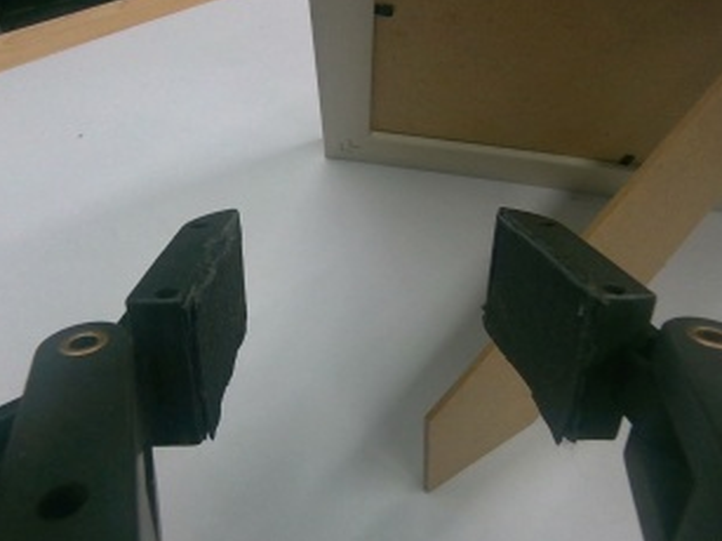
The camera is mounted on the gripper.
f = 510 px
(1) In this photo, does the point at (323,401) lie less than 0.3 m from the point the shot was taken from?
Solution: Yes.
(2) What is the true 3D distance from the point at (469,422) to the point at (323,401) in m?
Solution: Approx. 0.054 m.
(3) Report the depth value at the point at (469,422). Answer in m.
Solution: Approx. 0.151 m.
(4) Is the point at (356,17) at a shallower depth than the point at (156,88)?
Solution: Yes.
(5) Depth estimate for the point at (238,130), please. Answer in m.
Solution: Approx. 0.280 m.
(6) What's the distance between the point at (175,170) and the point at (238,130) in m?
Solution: Approx. 0.045 m.
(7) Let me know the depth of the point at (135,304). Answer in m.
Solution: Approx. 0.074 m.
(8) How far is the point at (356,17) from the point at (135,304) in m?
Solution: Approx. 0.185 m.
